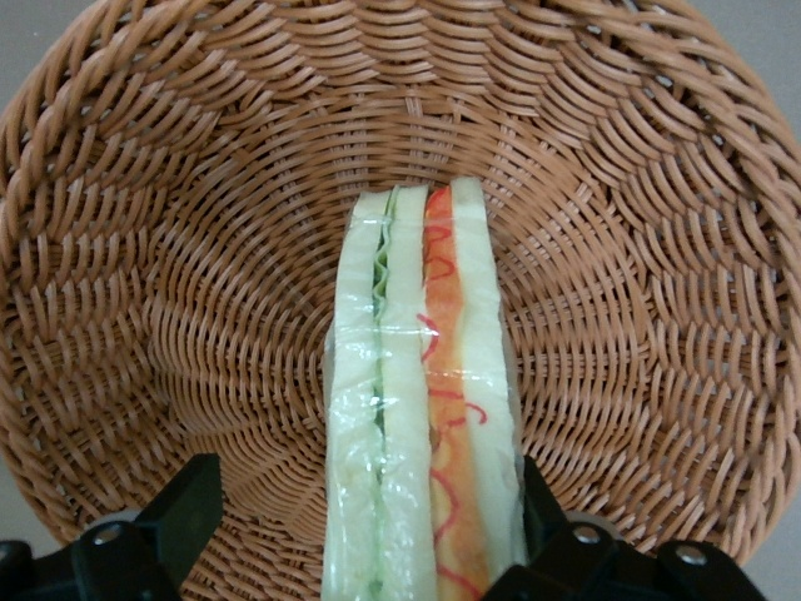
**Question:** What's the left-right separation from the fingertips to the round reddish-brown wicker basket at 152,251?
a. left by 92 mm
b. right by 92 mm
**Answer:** a

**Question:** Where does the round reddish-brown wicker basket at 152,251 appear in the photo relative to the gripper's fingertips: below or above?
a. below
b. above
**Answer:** b

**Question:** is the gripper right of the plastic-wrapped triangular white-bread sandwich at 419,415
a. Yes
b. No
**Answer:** b

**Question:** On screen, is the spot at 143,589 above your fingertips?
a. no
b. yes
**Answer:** a

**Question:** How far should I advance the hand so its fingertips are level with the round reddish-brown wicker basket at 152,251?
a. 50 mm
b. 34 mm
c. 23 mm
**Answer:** a

